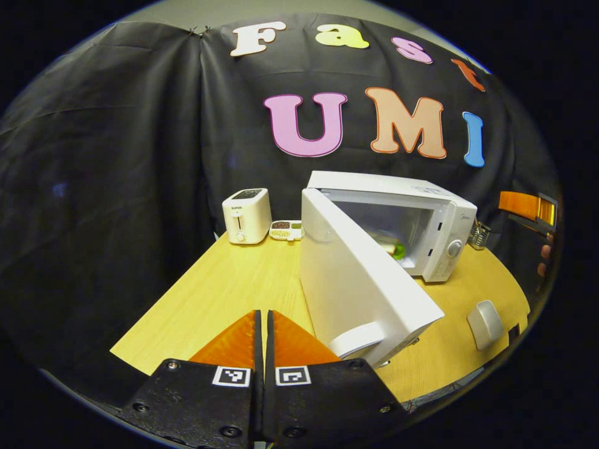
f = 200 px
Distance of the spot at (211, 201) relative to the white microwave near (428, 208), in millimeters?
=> About 771 mm.
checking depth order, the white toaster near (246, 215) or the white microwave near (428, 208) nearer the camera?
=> It looks like the white microwave is nearer.
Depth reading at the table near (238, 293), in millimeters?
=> 413 mm or so.
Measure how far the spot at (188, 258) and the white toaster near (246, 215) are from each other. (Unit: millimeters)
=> I get 357 mm.
